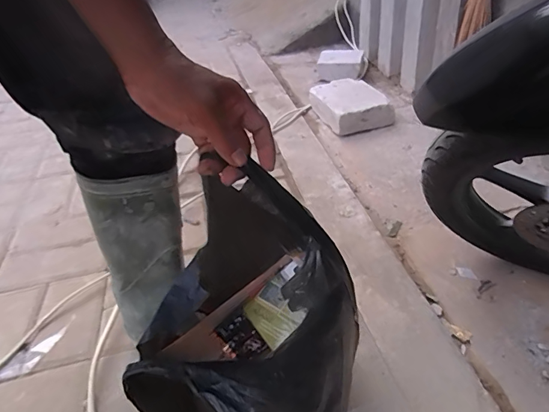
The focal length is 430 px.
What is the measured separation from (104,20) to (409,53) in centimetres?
120.1

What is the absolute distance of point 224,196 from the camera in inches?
21.06

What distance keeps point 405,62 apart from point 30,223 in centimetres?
117.7

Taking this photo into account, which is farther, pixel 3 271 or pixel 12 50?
pixel 3 271

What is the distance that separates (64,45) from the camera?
434mm

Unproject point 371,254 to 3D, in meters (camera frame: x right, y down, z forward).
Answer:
(0.196, 0.097, 0.847)

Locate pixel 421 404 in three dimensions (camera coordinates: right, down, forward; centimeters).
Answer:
(20.8, 27.9, 59.4)

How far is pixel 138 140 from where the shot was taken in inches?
18.13

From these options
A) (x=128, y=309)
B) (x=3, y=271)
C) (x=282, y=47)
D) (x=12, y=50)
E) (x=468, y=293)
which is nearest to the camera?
(x=12, y=50)

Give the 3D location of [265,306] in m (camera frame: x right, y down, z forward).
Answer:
(-0.008, 0.109, 0.472)

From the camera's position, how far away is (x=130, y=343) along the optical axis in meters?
0.730

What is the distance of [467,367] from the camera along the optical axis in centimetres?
62.3

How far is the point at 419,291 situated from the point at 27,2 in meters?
0.682

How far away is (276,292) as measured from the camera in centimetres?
48.1

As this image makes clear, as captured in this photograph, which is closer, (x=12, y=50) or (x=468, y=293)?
(x=12, y=50)

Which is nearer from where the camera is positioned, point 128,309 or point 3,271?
point 128,309

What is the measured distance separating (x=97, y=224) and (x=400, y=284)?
1.680 ft

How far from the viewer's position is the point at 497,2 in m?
1.021

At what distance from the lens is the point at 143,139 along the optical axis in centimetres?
46.2

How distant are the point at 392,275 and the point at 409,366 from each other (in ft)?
0.627

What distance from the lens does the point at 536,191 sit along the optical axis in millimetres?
596

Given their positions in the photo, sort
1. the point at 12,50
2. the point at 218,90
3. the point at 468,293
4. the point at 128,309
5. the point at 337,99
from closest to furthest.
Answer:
the point at 218,90
the point at 12,50
the point at 128,309
the point at 468,293
the point at 337,99

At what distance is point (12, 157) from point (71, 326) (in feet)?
2.220
